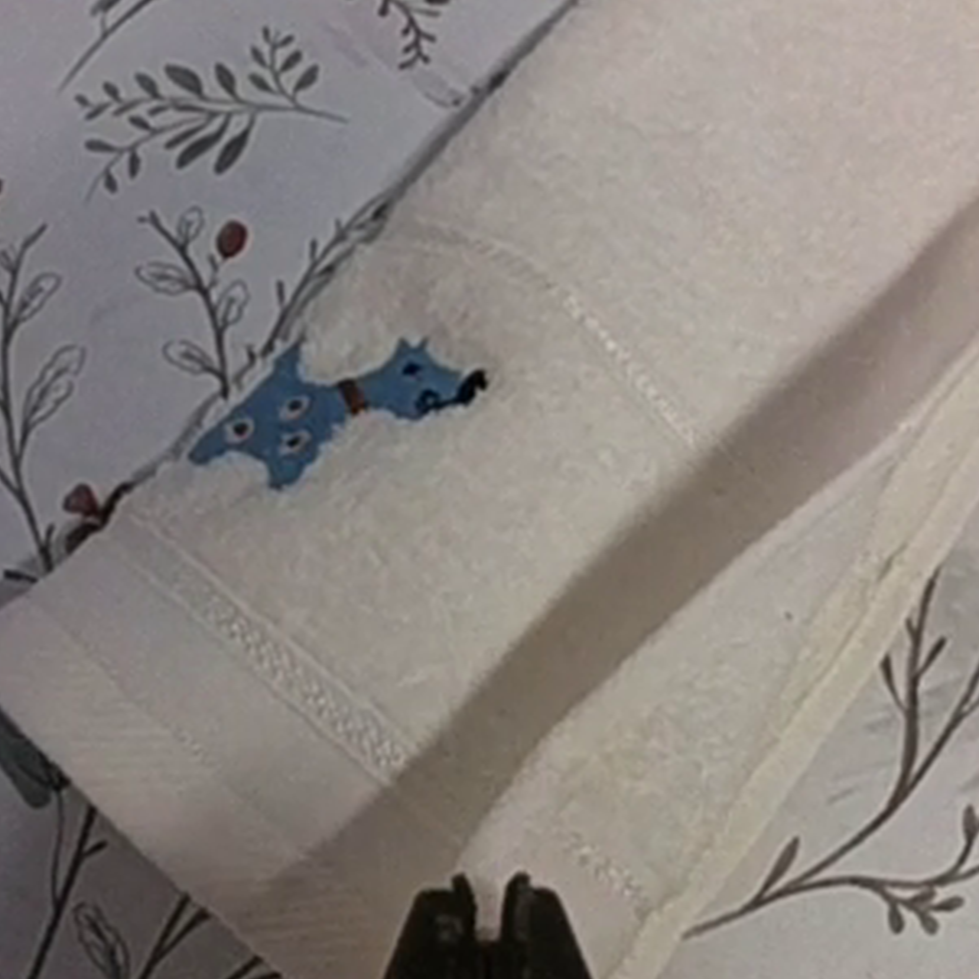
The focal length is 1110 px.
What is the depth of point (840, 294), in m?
0.196
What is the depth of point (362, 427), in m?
0.169
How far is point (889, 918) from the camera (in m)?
0.150
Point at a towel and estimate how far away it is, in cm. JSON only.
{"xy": [535, 574], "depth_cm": 16.1}
